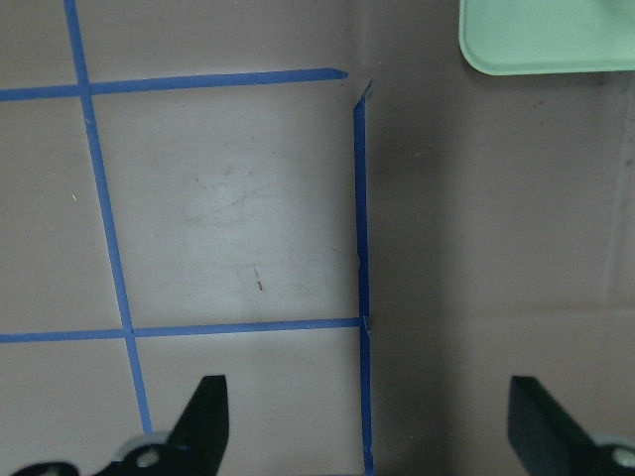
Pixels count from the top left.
Prompt: How far off is the surface at (105,159) from whoever took this picture? Roughly is fine.
Response: 425 millimeters

Prompt: Depth estimate for the surface at (593,301), please. Roughly is fine.
Response: 466 millimeters

Prompt: Depth of the surface at (107,247) from the viewer? Roughly is fine.
Response: 449 millimeters

Prompt: What's the distance between the surface at (388,395) and the surface at (416,352)? Roughly is fine.
Response: 58 millimeters

